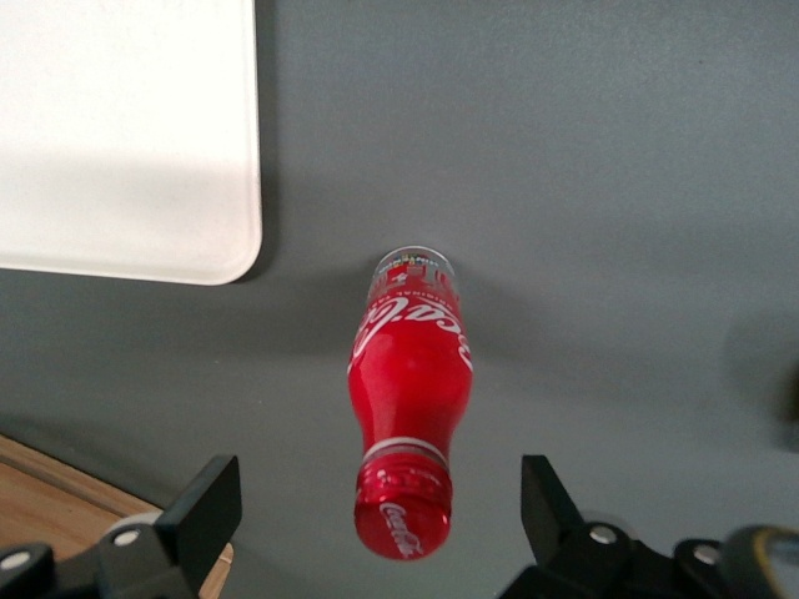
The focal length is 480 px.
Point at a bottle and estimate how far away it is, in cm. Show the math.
Pixel: (408, 374)
Endpoints: (352, 403), (466, 403)
Span in pixels = 466 − 352 = 114 px
Actual span ≈ 4.1 cm
Depth = focal length × actual span / span in pixels = 480 × 4.1 / 114 = 17.3 cm
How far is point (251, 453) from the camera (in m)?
0.346
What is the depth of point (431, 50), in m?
0.242
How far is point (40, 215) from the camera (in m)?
0.278
